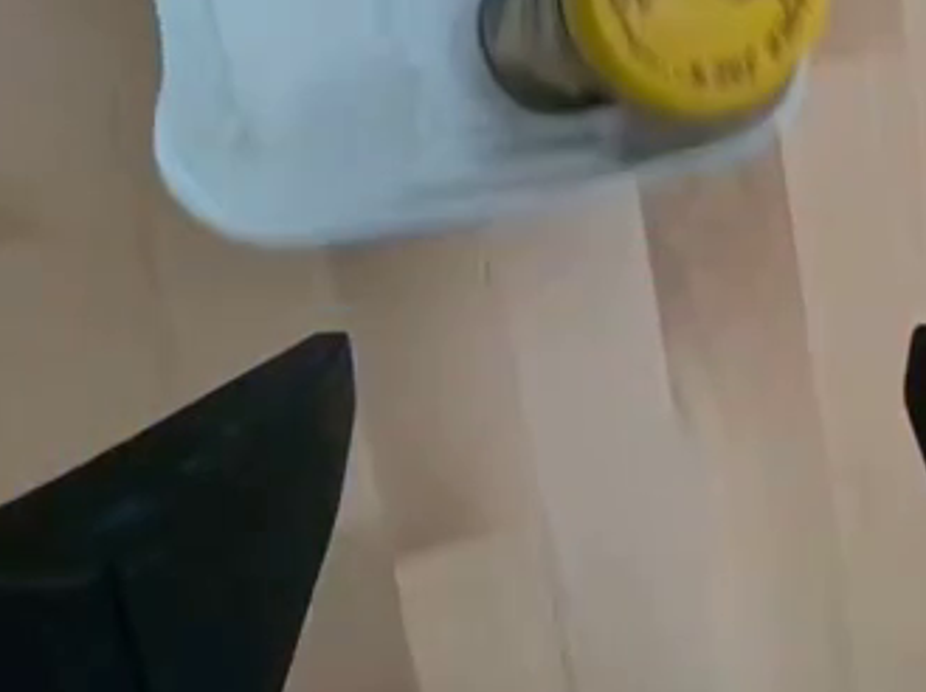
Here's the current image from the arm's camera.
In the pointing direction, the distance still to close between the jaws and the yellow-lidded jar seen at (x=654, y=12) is 6 cm.
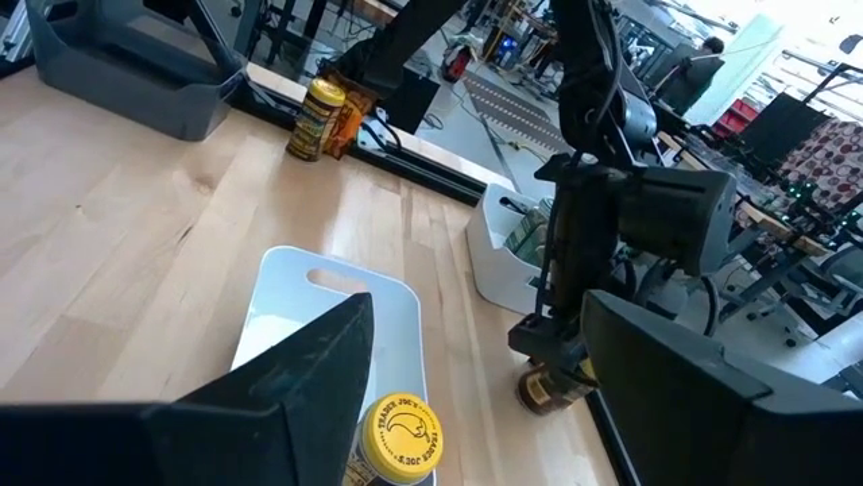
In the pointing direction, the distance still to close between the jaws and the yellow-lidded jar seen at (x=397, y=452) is 9 cm.
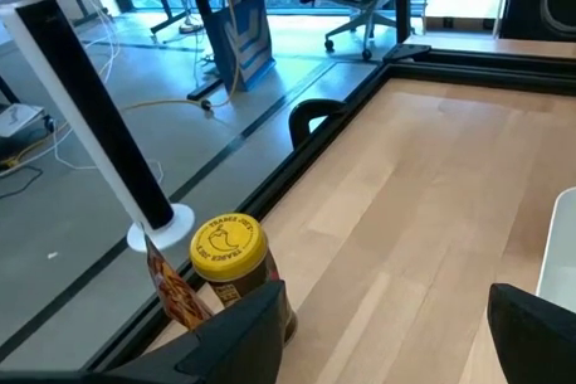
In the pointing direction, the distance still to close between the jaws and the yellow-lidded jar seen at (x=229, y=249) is 14 cm.
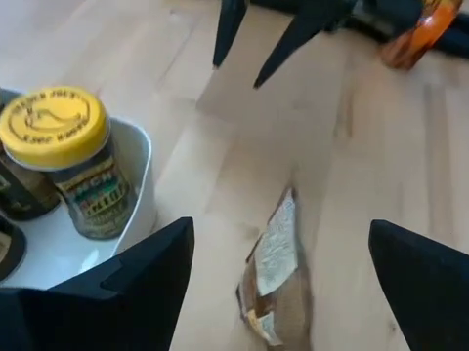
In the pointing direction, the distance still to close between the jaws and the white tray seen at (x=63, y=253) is 10 cm.
